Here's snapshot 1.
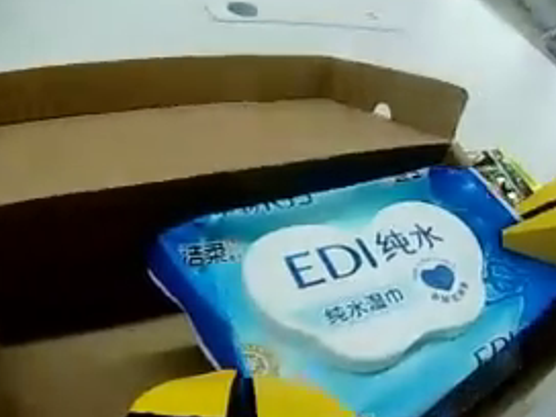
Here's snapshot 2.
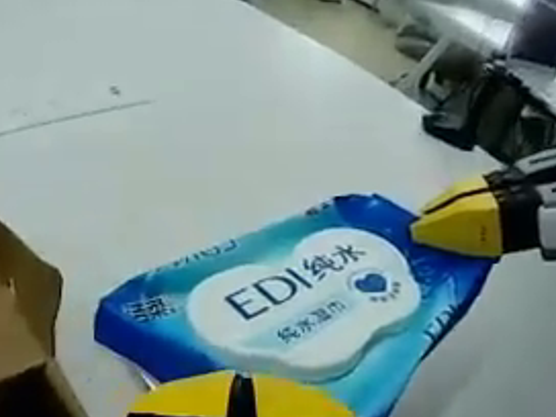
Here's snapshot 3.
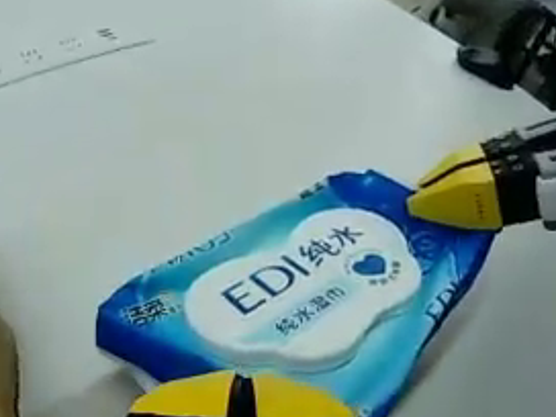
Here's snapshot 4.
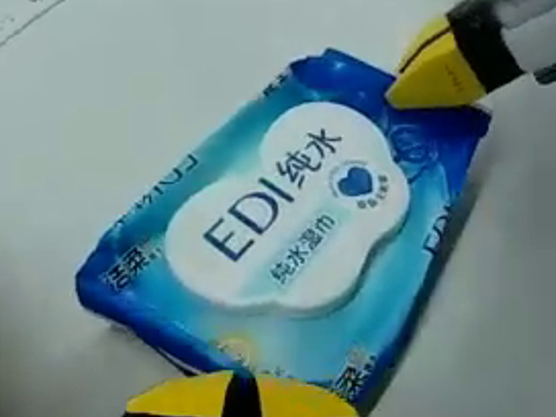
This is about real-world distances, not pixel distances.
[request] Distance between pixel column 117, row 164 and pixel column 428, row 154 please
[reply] 16.4 cm
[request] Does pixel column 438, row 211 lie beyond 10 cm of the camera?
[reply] yep
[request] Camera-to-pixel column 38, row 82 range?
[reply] 27.1 cm
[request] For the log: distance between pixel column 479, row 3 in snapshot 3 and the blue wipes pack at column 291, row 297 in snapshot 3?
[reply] 220.4 cm
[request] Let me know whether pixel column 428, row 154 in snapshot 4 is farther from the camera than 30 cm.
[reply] nope
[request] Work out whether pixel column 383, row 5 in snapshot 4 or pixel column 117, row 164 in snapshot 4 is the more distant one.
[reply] pixel column 383, row 5 in snapshot 4
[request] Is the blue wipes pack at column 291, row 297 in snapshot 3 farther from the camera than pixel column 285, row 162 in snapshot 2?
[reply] nope
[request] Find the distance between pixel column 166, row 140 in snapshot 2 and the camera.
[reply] 44.3 cm
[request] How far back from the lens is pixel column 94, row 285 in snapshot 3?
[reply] 22.3 cm
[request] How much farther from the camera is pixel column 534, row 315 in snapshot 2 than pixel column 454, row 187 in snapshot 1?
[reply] 17.6 cm
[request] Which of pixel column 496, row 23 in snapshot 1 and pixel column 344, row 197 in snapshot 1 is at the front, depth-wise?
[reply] pixel column 344, row 197 in snapshot 1
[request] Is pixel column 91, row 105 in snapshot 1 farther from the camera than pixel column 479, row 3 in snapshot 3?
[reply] nope
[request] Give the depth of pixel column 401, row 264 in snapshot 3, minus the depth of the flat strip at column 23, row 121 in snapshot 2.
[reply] -21.2 cm
